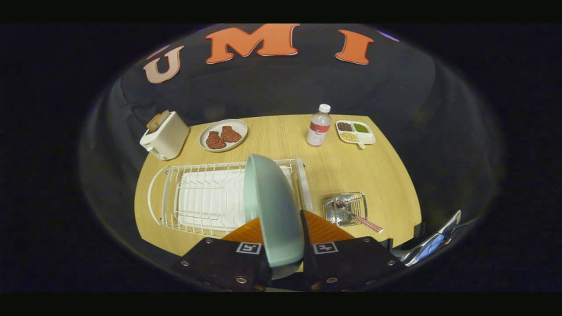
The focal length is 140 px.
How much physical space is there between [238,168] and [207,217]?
0.649 feet

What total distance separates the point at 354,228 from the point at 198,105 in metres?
0.811

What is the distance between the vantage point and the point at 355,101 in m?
0.562

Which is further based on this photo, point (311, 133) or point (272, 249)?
point (311, 133)

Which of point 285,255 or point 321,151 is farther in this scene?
point 321,151

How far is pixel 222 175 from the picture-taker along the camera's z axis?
41.0cm

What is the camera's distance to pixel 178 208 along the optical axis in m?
0.350

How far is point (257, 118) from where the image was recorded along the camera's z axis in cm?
57.8

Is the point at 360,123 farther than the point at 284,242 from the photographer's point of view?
Yes

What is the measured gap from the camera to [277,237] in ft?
0.254

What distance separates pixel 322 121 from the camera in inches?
15.09

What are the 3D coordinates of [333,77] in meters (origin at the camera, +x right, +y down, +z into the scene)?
(0.196, -0.397, 0.457)

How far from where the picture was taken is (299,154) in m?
0.475

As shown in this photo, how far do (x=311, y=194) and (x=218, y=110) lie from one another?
565 millimetres

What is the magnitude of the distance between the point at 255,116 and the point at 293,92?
0.696 ft

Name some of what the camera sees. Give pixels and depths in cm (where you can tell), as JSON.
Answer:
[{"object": "pale green plate", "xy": [272, 210], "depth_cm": 9.0}, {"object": "white wire dish rack", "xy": [202, 197]}, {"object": "bottle", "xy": [319, 125], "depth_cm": 39.4}, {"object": "toaster", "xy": [164, 135], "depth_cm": 36.5}, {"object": "divided tray", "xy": [355, 131], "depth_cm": 52.3}, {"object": "small metal basket", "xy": [346, 208]}]

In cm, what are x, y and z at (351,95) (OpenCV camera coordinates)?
(30.1, -35.3, 53.5)

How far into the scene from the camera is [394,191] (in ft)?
1.287
